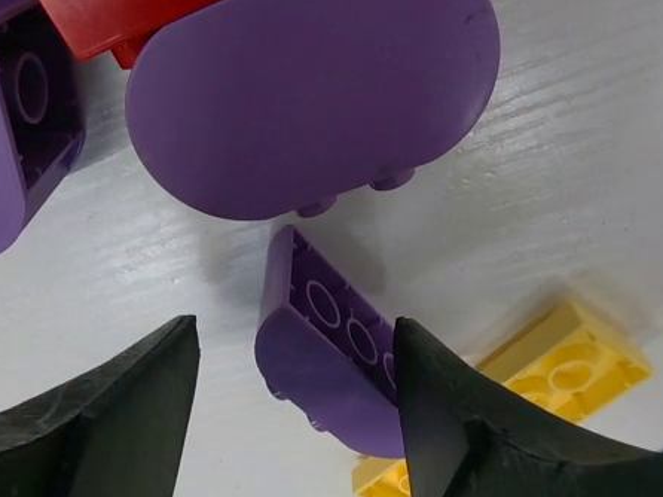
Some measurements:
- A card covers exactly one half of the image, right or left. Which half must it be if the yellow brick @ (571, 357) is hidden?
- right
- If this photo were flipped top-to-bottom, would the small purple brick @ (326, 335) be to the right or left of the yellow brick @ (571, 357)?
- left
